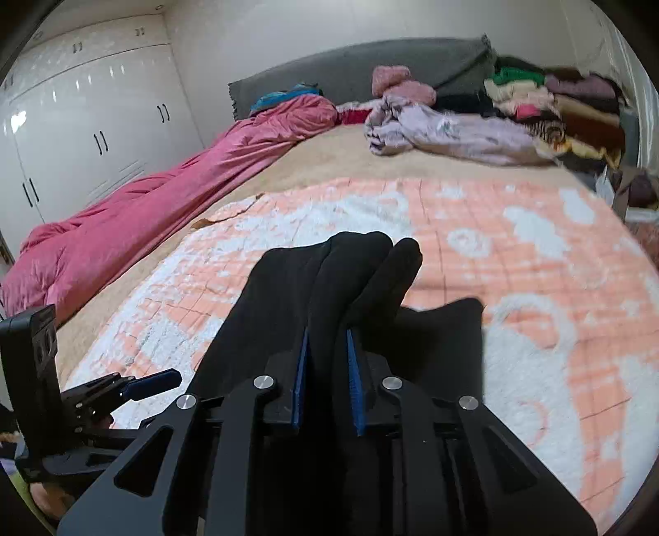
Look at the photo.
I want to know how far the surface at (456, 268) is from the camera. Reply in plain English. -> The z-distance from the camera to the surface at (456, 268) is 10.3 in.
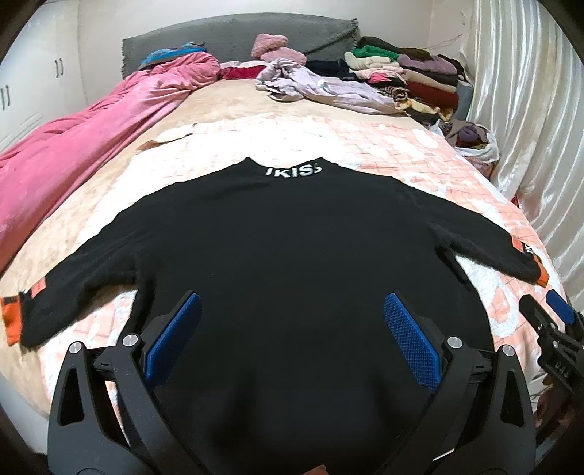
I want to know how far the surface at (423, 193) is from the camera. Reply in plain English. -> The z-distance from the camera to the surface at (423, 193) is 13.8 in.
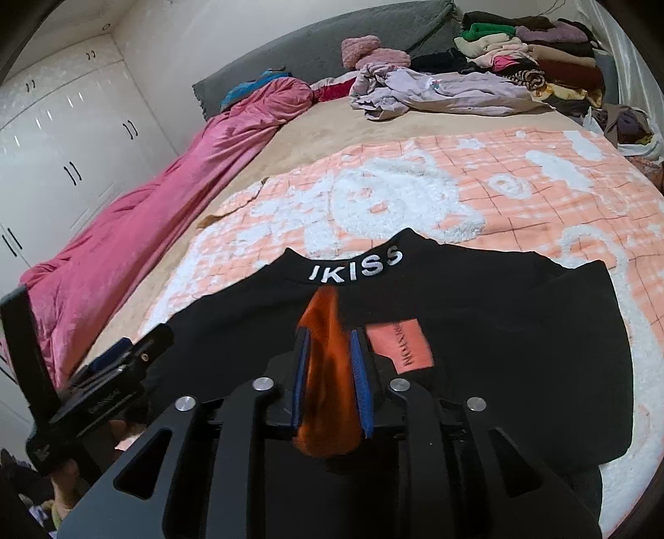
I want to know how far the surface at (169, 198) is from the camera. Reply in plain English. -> The z-distance from the camera to the surface at (169, 198) is 22.8 in.
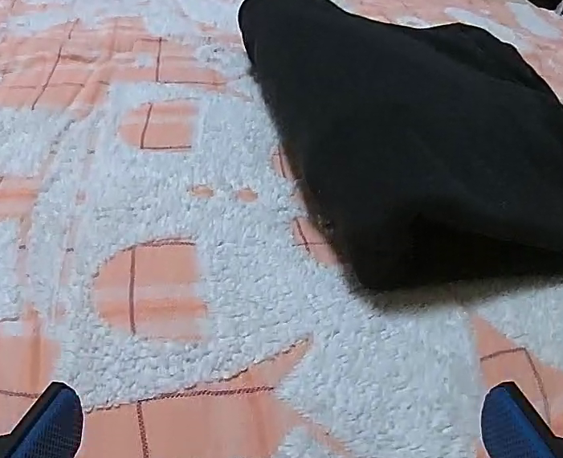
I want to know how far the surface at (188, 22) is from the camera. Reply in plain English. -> The z-distance from the camera to the surface at (188, 22) is 16.0 in.
